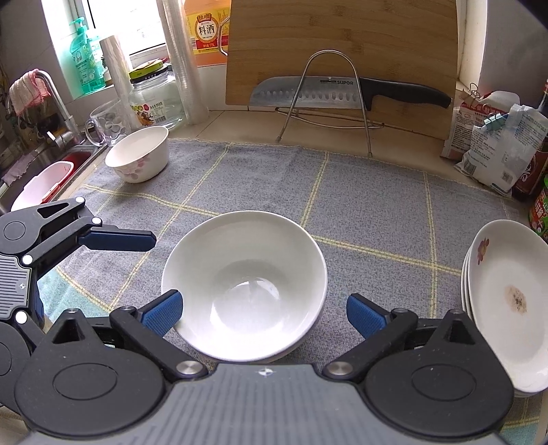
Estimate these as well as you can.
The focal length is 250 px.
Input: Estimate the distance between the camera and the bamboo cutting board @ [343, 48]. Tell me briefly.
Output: 27.4 cm from the camera.
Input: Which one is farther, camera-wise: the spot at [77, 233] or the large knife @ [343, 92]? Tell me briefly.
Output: It would be the large knife @ [343, 92].
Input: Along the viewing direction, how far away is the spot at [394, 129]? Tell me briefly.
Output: Depth: 38.9 cm.
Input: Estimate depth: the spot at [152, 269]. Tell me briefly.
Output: About 25.6 cm from the camera.
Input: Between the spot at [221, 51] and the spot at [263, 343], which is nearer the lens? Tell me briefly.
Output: I'd say the spot at [263, 343].
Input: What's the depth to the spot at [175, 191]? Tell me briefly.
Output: Roughly 33.5 cm from the viewpoint.
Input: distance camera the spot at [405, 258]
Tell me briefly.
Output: It's roughly 22.9 cm from the lens.
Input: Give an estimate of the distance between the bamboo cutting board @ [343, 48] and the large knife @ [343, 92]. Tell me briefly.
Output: It's about 7.1 cm.
